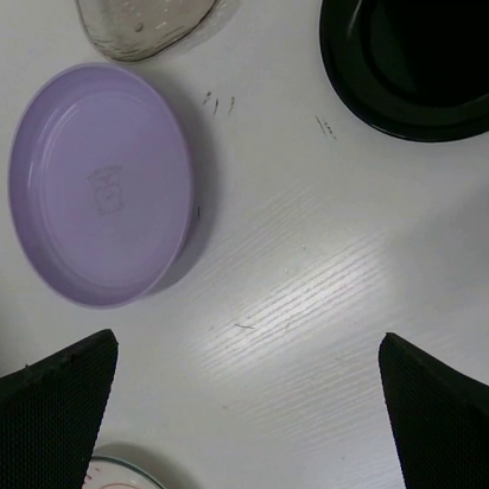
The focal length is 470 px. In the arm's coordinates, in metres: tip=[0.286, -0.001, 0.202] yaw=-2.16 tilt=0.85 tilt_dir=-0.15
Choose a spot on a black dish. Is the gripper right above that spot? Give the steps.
Black dish: at (457, 59)
Where the gripper would land: (379, 280)
Offset right in the picture ≈ 0.043 m
Offset up in the picture ≈ 0.135 m
Picture right, in the arm's axes = (cos(yaw), sin(yaw)) = (cos(-2.16), sin(-2.16)) = (-0.556, -0.831)
Picture up, in the arm's axes = (-sin(yaw), cos(yaw)) = (0.831, -0.556)
Move = offset right × picture right + offset up × picture up = 0.043 × (-0.556, -0.831) + 0.135 × (0.831, -0.556) = (0.088, -0.111) m
New position = tip + move = (0.286, -0.001) + (0.088, -0.111) = (0.374, -0.112) m
Length of the move = √(0.088² + (-0.111)²) = 0.142 m
Lined up (within 0.02 m)? 0.142 ≥ 0.02, so no
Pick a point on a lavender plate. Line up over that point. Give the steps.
Lavender plate: at (101, 183)
Where the gripper would land: (379, 280)
Offset right in the picture ≈ -0.240 m
Offset up in the picture ≈ 0.072 m
Picture right, in the arm's axes = (cos(yaw), sin(yaw)) = (cos(-2.16), sin(-2.16)) = (-0.556, -0.831)
Picture up, in the arm's axes = (-sin(yaw), cos(yaw)) = (0.831, -0.556)
Move = offset right × picture right + offset up × picture up = -0.240 × (-0.556, -0.831) + 0.072 × (0.831, -0.556) = (0.193, 0.159) m
New position = tip + move = (0.286, -0.001) + (0.193, 0.159) = (0.479, 0.158) m
Length of the move = √(0.193² + 0.159²) = 0.250 m
Lined up already (within 0.02 m)? 0.250 ≥ 0.02, so no
